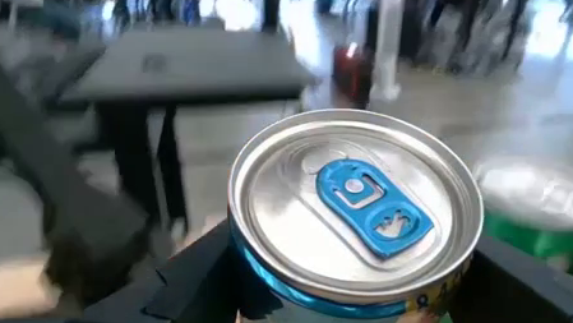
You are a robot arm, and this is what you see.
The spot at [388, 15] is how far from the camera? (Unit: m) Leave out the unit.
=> 3.32
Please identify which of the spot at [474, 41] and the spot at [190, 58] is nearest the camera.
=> spot at [190, 58]
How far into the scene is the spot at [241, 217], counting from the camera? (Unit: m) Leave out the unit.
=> 0.08
